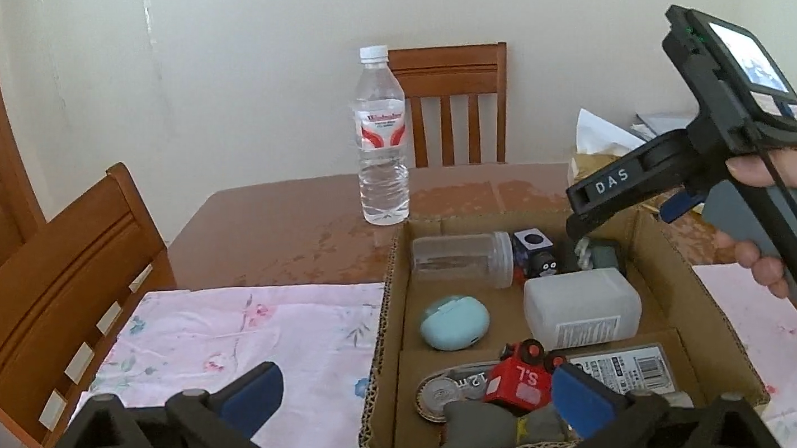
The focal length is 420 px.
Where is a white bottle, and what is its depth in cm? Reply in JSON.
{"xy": [380, 123], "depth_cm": 45.2}
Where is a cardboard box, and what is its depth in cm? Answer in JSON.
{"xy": [703, 350], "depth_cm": 26.7}
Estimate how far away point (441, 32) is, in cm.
108.9
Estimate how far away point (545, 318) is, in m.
0.296
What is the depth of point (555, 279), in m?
0.327
